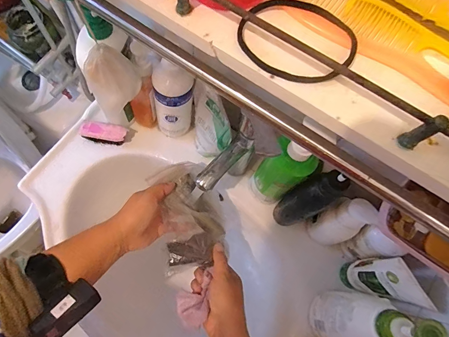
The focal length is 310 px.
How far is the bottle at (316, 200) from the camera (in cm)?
47.6
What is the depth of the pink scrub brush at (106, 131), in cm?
59.2
